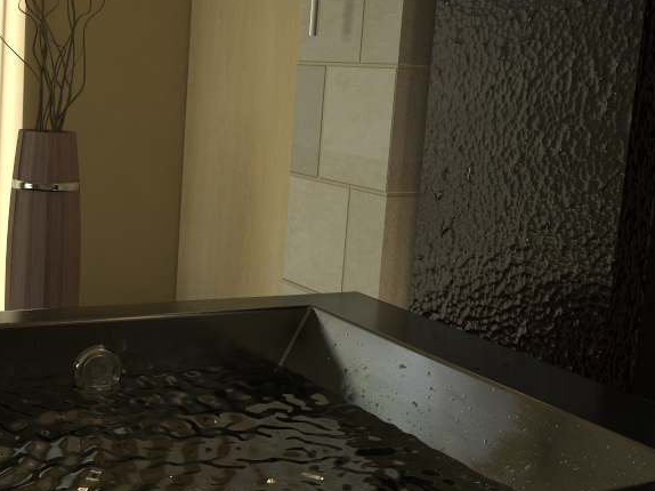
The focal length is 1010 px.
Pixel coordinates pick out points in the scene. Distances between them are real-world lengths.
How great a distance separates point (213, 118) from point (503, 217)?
201cm

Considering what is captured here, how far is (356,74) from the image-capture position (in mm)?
2590

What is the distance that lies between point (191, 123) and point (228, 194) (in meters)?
0.44

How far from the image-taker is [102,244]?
4.08m

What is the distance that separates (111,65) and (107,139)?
0.30 metres

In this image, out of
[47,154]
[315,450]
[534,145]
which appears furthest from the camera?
[47,154]

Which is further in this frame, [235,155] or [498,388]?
[235,155]

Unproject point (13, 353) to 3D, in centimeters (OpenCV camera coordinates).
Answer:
(-53, 18, 167)

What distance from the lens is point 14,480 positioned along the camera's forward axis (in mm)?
1325

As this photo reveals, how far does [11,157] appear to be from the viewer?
378 centimetres

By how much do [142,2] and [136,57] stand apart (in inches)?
8.6

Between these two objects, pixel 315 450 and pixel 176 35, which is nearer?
pixel 315 450

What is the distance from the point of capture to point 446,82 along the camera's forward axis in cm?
233

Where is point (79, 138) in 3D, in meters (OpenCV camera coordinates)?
(-0.99, -0.42, 3.95)

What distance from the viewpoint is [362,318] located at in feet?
6.30

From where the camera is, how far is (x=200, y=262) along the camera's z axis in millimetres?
4100

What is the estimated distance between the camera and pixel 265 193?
3.64 meters

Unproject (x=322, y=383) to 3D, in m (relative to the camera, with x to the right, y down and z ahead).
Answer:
(-0.01, 0.25, 1.86)

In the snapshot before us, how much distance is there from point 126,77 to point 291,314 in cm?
232

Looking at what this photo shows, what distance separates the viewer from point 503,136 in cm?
218

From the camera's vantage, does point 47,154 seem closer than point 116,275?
Yes

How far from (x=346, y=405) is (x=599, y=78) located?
31.1 inches

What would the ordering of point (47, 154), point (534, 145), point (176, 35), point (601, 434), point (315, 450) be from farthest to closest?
point (176, 35) → point (47, 154) → point (534, 145) → point (315, 450) → point (601, 434)
